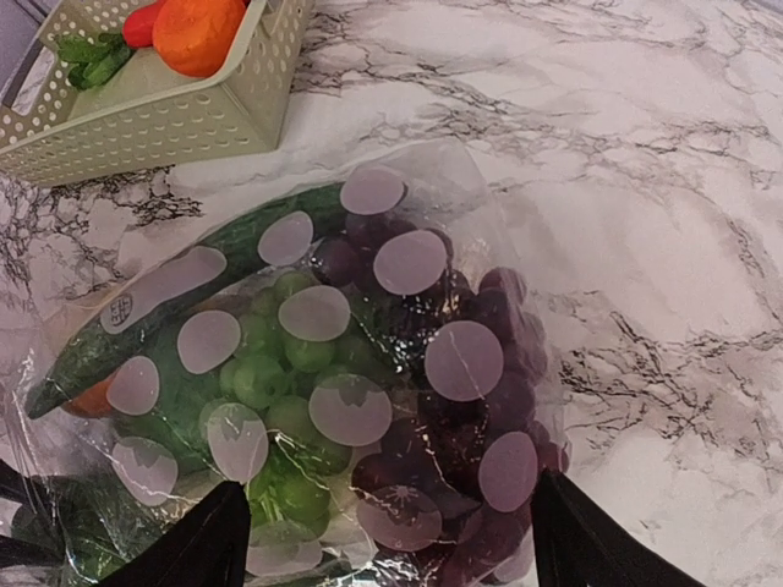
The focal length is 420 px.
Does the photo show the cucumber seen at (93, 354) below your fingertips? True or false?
false
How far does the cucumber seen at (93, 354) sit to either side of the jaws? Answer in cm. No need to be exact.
left by 13
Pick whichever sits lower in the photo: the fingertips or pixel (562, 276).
the fingertips
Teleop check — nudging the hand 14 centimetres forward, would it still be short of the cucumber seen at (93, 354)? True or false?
false
